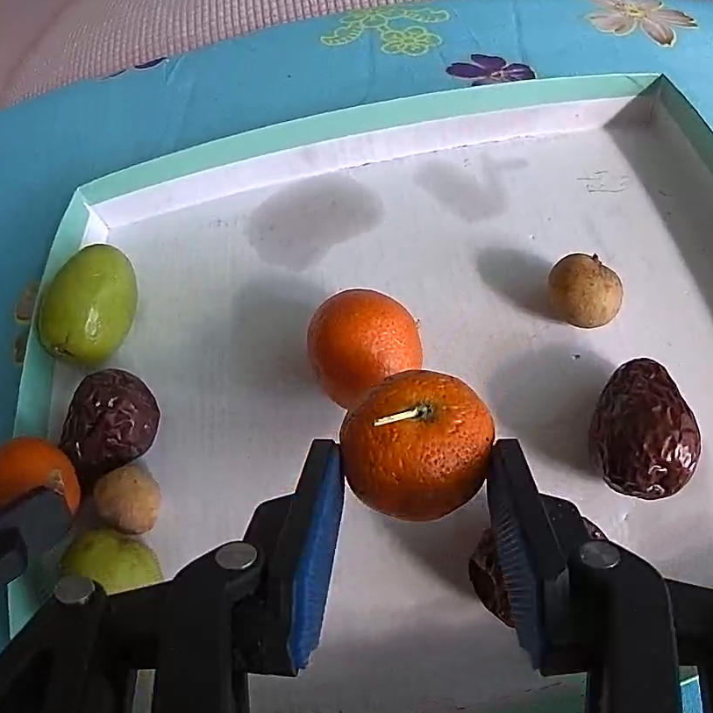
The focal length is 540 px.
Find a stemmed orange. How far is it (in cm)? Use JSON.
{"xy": [416, 444], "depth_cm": 11.1}
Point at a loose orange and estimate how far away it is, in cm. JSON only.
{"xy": [360, 340], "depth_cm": 15.5}
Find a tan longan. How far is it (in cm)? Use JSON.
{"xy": [128, 499], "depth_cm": 14.9}
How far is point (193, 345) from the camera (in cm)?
20.0
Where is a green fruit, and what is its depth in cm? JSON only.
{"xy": [89, 302], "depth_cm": 17.8}
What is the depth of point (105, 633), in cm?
6.1
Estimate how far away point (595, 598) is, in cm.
7.2
